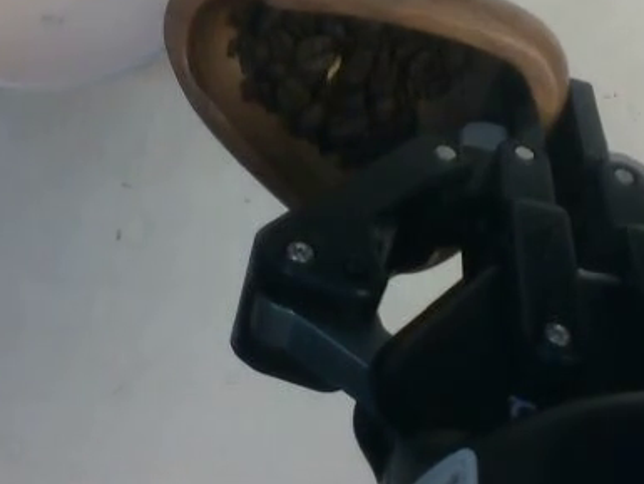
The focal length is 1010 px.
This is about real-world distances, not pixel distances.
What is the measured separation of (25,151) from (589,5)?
239 millimetres

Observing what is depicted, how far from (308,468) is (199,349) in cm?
10.2

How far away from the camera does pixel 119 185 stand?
1.419 ft

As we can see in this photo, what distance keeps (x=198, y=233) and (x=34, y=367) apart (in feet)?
0.32

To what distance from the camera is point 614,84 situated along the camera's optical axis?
450 millimetres

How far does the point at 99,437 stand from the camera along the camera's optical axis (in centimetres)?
50.2

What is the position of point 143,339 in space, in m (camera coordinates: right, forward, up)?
(-0.082, 0.476, -0.045)

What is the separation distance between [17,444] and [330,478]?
16.0 cm

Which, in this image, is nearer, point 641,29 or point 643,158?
point 641,29

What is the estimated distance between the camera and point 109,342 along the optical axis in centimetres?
47.3

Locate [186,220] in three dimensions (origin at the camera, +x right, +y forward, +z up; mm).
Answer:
(-58, 447, 9)

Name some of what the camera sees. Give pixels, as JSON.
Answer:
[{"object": "cup", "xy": [365, 62]}]

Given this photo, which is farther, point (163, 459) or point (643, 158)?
point (163, 459)

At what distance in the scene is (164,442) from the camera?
1.679ft

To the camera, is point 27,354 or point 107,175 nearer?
point 107,175

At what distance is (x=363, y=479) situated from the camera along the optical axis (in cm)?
55.4

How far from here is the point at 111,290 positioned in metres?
0.46

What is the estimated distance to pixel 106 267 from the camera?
0.45 meters
